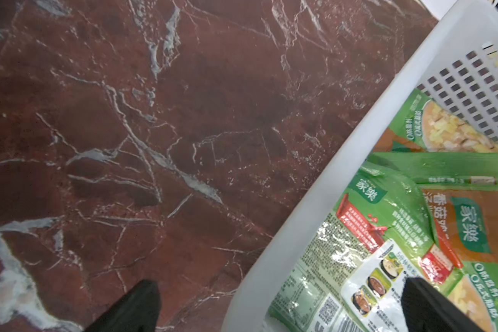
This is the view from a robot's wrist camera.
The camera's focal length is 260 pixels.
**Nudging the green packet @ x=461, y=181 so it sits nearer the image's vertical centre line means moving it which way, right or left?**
left

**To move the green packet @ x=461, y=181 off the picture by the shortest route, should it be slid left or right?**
right

